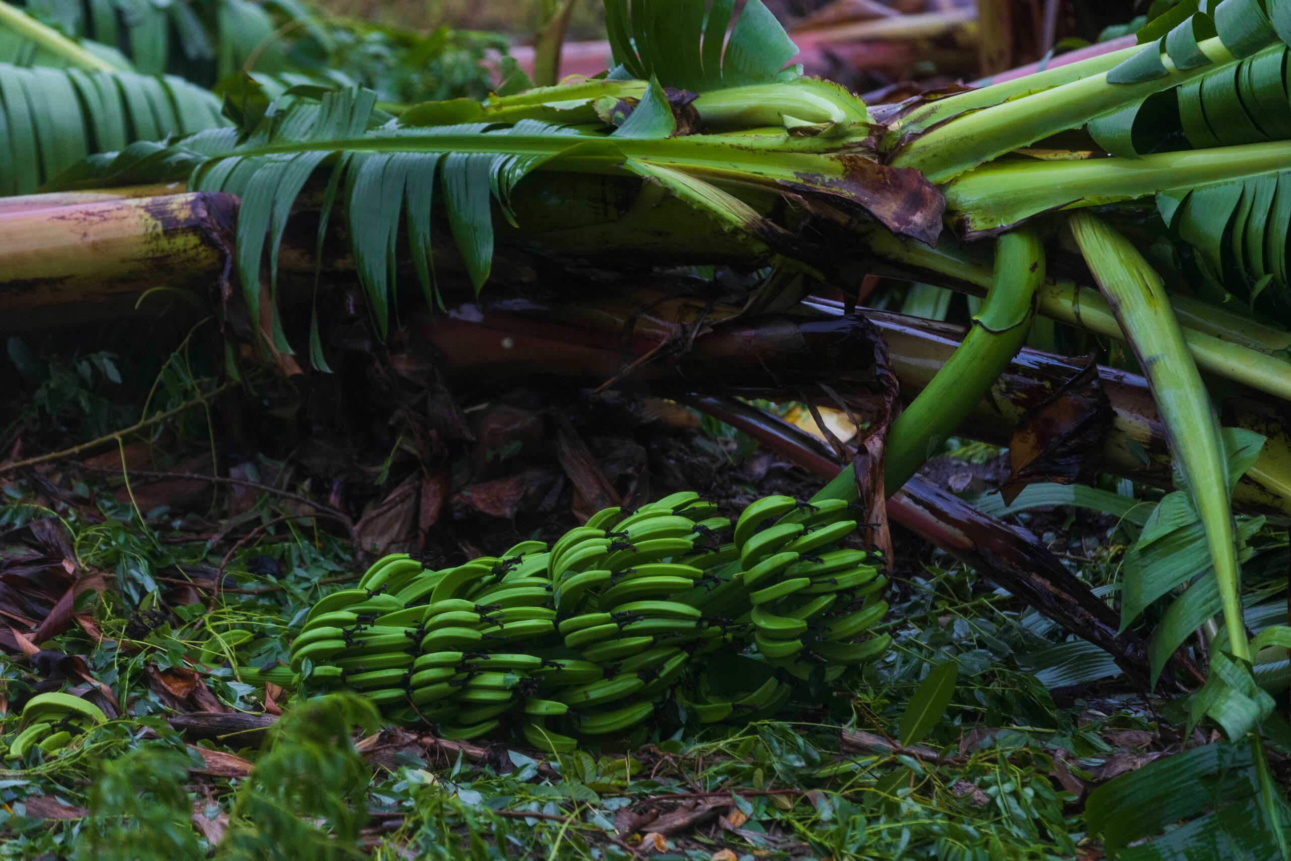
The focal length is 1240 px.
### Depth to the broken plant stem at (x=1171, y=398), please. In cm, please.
around 160.2cm

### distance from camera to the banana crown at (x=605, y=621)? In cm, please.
around 157.4cm

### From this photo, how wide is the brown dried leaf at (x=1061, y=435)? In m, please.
around 0.125m

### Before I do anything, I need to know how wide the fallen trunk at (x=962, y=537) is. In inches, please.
around 2.7in

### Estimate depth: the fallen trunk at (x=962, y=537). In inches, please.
around 75.2in

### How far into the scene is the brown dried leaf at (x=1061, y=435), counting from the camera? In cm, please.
around 178.6cm

